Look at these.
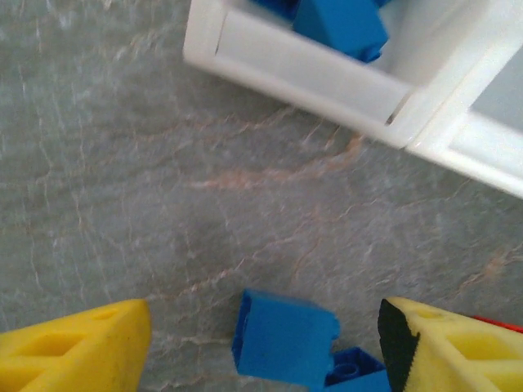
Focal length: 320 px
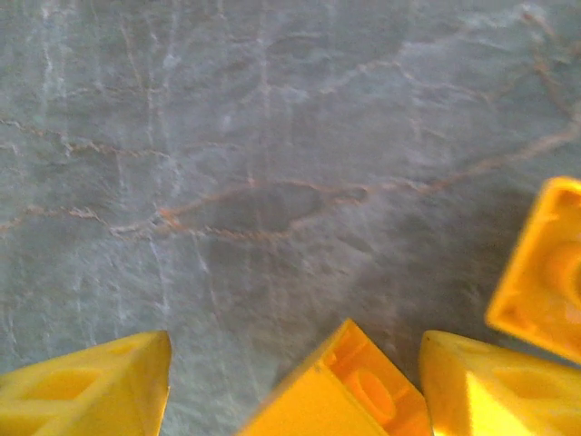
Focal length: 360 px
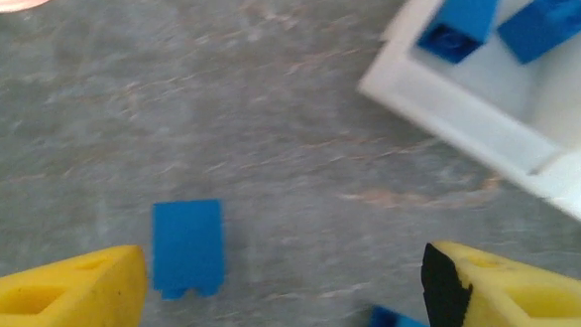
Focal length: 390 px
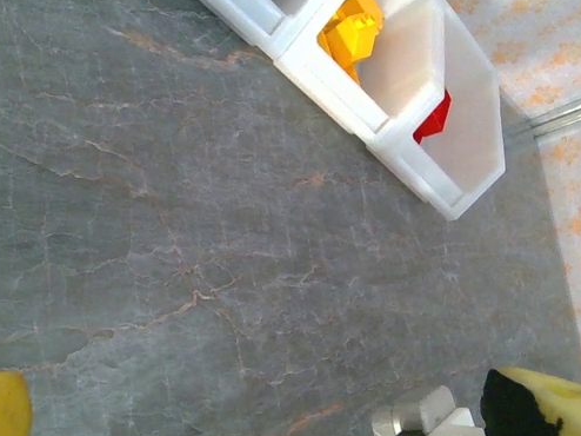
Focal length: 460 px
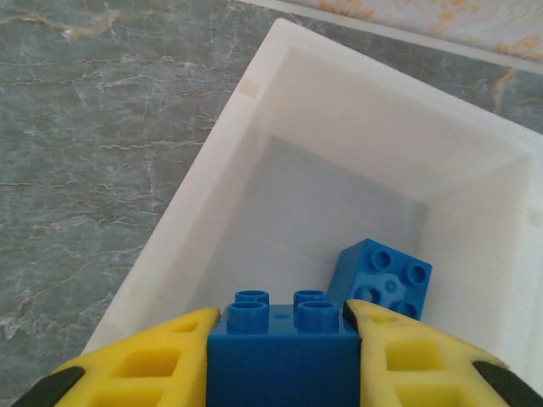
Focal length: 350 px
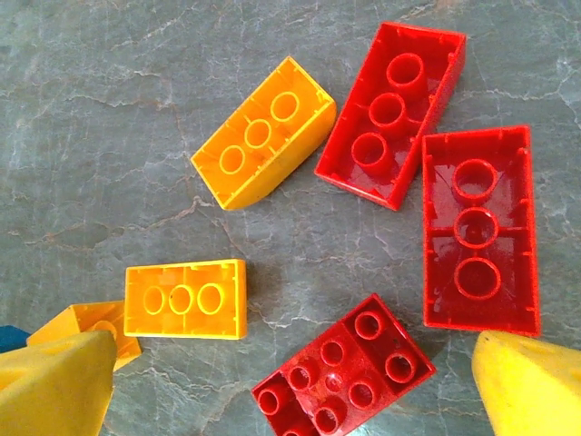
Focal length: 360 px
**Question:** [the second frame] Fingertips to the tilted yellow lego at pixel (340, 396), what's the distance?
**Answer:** Estimated at 1.7 centimeters.

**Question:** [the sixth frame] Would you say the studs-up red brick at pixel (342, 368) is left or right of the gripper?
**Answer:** Right, no doubt.

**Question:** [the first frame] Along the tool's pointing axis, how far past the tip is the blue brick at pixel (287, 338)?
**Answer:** About 2.8 centimeters, forward only.

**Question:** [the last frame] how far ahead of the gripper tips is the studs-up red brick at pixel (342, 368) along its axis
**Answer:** 1.9 centimeters or so.

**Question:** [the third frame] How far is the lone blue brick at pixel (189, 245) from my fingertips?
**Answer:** 9.7 centimeters.

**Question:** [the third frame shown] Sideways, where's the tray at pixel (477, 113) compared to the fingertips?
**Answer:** I'd say 10.5 centimeters right.

